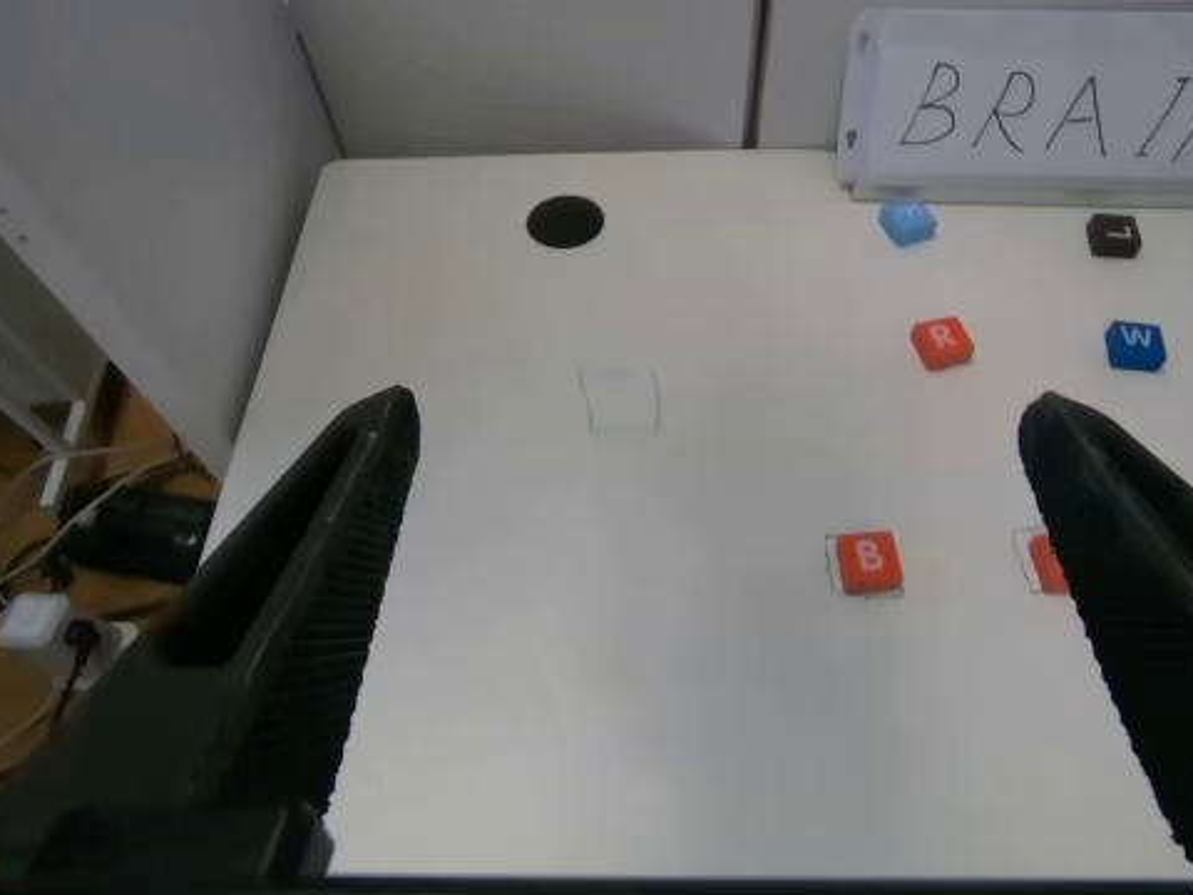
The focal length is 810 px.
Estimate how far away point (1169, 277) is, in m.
0.57
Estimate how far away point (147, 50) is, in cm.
43.0
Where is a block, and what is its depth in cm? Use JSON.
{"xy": [868, 550], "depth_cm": 43.8}
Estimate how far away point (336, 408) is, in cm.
51.0
